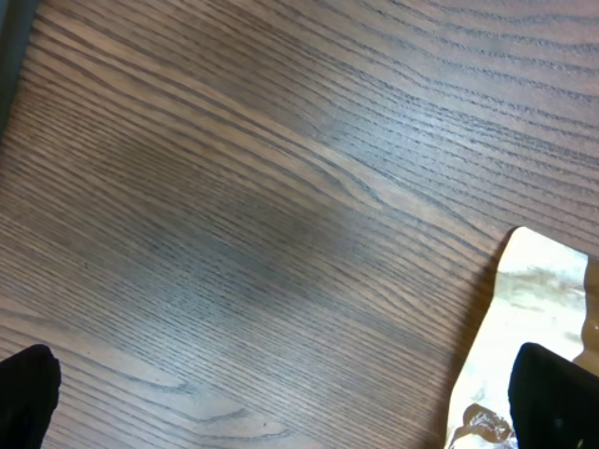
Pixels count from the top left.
1. how far sideways is the beige snack pouch from the tool tip
I need it in centimetres. Roughly is fine. Tell me briefly.
Close to 17 cm to the right.
2. How far forward, along the gripper's axis, is the beige snack pouch from the tips of the jaws in centimetres? Roughly is fine. Tell me briefly.
The beige snack pouch: 11 cm.
